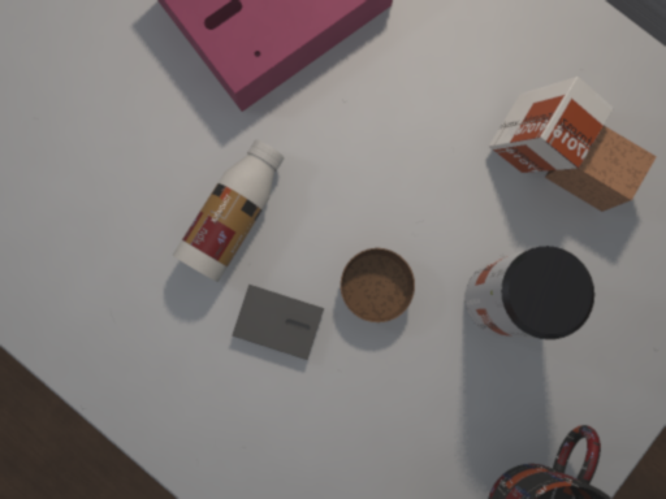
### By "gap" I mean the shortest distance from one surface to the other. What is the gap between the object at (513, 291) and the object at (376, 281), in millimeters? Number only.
47

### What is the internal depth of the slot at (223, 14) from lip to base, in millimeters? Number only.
22

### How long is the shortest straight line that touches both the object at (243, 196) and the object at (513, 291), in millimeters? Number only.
188

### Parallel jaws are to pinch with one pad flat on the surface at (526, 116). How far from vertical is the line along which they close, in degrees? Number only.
71

